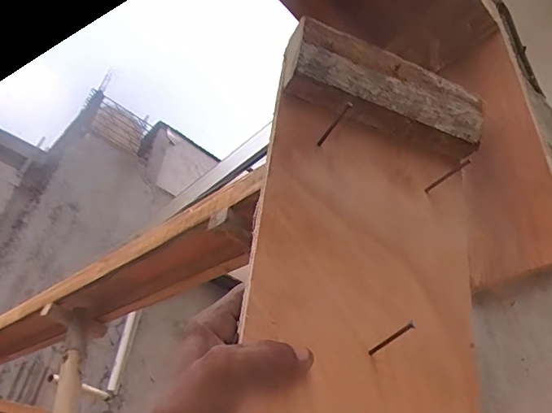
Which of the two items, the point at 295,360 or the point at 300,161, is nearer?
the point at 295,360

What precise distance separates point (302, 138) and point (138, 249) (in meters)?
0.85

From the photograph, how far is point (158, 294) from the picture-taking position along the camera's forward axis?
1301 mm

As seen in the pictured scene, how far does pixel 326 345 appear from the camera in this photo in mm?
292

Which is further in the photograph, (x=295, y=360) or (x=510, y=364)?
(x=510, y=364)

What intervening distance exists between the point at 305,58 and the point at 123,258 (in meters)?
0.96

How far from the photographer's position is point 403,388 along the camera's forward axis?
30.5 centimetres

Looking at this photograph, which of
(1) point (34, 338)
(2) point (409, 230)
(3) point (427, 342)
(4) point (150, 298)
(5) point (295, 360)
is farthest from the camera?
(1) point (34, 338)

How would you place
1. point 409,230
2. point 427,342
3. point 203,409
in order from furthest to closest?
point 409,230 > point 427,342 > point 203,409

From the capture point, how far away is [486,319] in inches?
13.91

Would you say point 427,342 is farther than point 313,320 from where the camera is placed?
Yes

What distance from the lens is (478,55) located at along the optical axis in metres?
0.47

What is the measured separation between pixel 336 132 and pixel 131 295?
1.22 m

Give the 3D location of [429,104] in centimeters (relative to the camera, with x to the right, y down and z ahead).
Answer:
(13.0, -8.7, 38.5)

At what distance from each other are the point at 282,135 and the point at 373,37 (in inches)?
12.28

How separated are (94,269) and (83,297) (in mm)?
192

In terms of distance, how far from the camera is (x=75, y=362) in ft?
4.37

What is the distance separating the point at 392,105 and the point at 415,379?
0.21 m

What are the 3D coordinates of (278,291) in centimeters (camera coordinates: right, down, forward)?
(0.1, 5.4, 29.0)

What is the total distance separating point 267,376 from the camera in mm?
260

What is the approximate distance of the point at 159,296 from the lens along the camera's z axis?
51.59 inches

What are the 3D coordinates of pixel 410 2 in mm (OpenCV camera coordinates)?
(159, -242, 535)

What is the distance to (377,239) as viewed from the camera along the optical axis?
344mm
